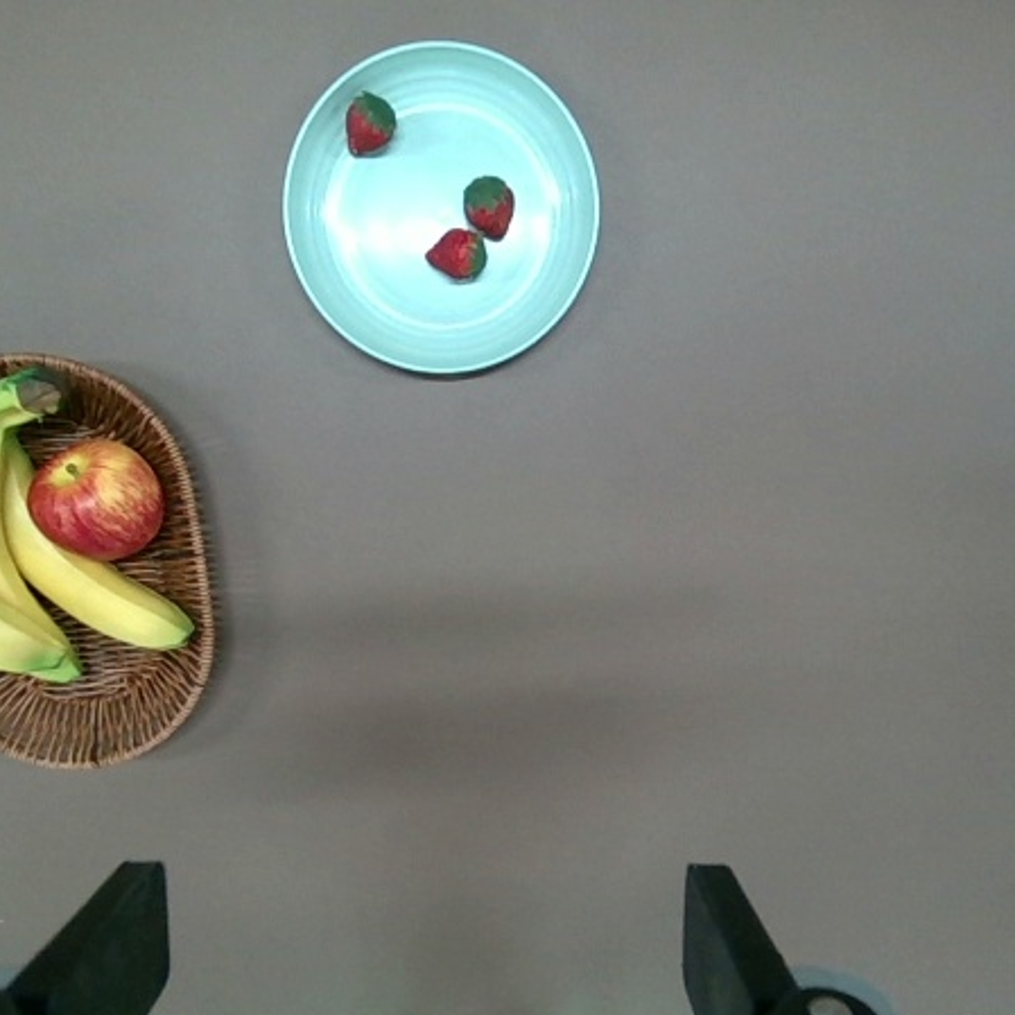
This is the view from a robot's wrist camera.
Which way would a fan aimed from the red-yellow apple at the small red strawberry at 369,114 push the air, left or right as seen by the camera? Answer: Right.
Horizontally in the camera view, the space between the small red strawberry at 369,114 and the red-yellow apple lies on which side of the small red strawberry at 369,114, left or right? Answer: Left.
Suppose the image is mirrored top-to-bottom; is the small red strawberry at 369,114 then positioned higher in it than the red-yellow apple? Answer: No.
